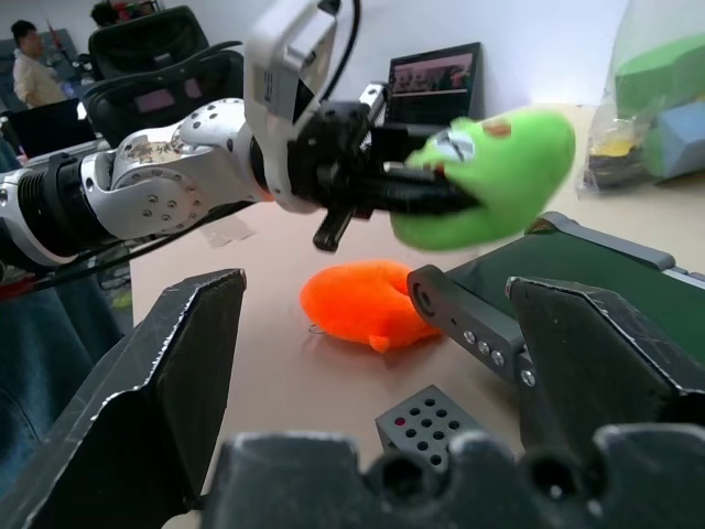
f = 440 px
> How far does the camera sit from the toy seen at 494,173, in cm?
19.7 centimeters.
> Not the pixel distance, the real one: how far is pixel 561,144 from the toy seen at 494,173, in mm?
32 millimeters.
